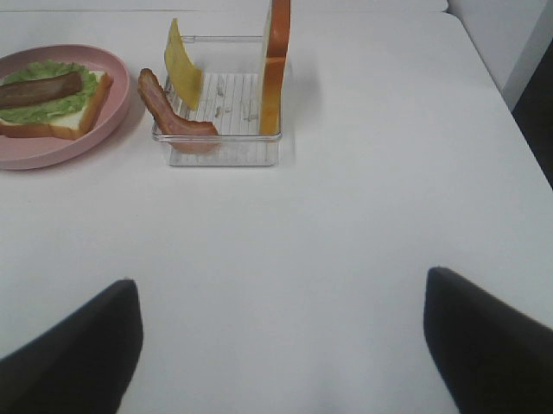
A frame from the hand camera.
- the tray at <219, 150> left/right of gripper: left
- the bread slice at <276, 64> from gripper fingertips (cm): 34
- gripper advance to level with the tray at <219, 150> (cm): 34
